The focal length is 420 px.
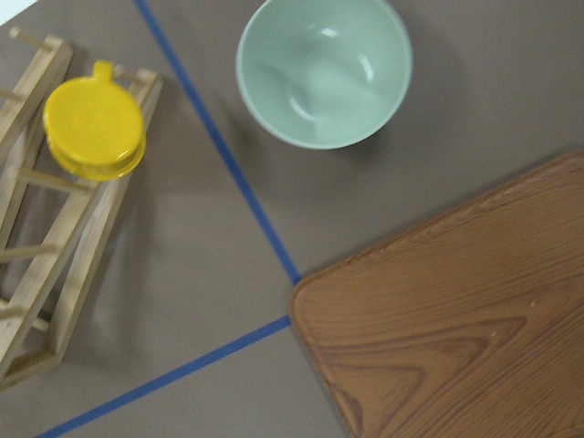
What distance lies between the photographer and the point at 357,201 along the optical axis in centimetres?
38.1

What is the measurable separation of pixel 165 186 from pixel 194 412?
220 mm

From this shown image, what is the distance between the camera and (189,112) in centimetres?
40.5

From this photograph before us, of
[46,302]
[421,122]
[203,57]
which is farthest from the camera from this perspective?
[46,302]

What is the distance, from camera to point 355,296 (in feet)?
1.219

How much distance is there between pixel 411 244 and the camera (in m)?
0.363

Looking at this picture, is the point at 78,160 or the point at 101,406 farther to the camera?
the point at 101,406

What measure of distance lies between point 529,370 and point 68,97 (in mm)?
417

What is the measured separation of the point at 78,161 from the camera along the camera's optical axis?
12.16 inches

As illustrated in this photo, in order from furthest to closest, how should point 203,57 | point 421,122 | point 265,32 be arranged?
point 203,57 → point 421,122 → point 265,32

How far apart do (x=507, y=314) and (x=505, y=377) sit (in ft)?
0.174

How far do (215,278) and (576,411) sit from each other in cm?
32.8

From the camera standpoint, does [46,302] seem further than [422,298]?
Yes

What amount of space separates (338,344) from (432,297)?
0.091m

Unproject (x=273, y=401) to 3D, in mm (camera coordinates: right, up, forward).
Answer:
(-18, -169, 396)

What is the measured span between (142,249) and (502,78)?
36.1cm

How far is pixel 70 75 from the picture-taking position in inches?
16.66

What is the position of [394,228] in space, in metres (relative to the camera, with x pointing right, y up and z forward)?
(0.090, -0.006, 0.376)

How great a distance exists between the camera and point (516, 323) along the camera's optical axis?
0.352 metres

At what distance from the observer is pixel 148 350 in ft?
1.366

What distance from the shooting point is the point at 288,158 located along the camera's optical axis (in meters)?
0.391

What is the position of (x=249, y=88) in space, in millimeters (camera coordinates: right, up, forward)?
(-35, 107, 343)
